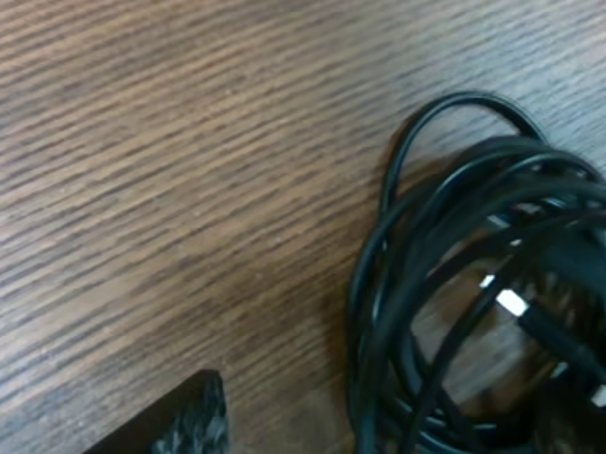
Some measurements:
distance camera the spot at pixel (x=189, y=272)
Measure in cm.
12.9cm.
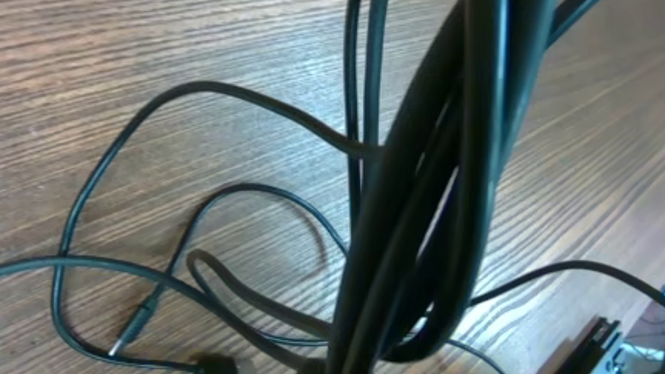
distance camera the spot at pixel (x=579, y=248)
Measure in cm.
47.0cm.
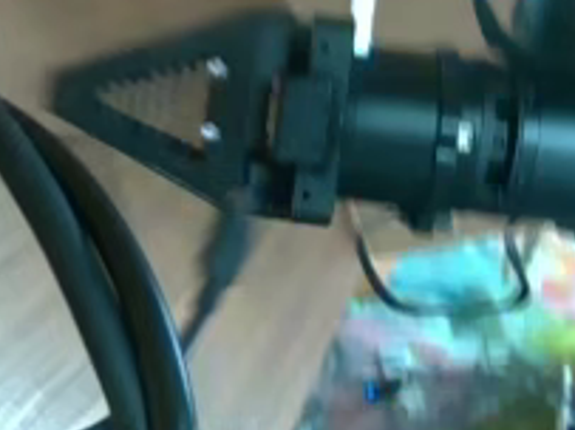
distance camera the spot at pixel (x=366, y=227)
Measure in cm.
98.1cm.
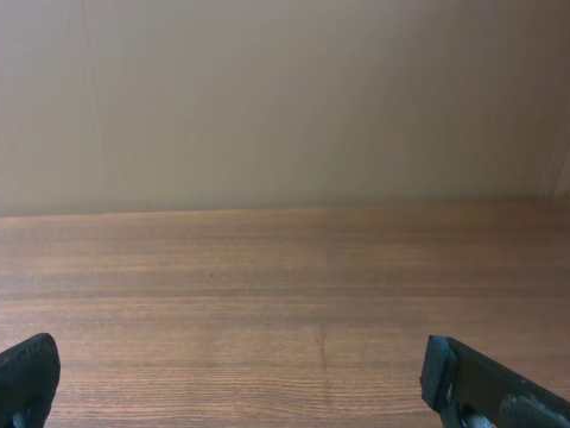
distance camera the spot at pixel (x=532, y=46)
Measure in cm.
59.1cm.
